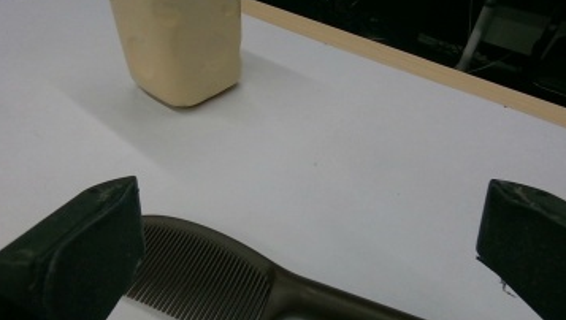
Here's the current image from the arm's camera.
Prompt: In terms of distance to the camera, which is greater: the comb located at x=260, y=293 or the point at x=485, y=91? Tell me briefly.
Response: That's the point at x=485, y=91.

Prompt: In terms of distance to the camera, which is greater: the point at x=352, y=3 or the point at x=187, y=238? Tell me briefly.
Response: That's the point at x=352, y=3.

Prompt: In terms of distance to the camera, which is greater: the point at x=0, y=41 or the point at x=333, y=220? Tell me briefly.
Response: That's the point at x=0, y=41.

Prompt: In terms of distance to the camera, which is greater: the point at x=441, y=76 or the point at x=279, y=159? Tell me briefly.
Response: That's the point at x=441, y=76.

